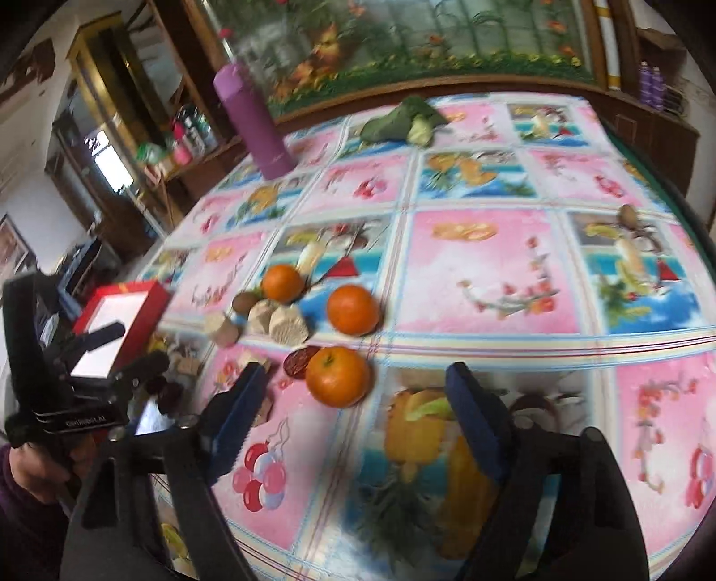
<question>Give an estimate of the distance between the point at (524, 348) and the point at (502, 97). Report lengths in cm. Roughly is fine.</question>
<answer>About 46 cm.</answer>
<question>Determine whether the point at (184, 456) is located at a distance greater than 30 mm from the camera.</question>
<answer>Yes.</answer>
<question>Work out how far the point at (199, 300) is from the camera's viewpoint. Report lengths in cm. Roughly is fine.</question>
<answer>About 27 cm.</answer>
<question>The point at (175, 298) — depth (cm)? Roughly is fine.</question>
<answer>About 30 cm.</answer>
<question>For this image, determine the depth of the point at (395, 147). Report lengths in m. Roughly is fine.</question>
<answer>About 0.37 m.</answer>
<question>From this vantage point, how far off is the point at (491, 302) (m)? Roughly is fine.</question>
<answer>About 0.16 m.</answer>
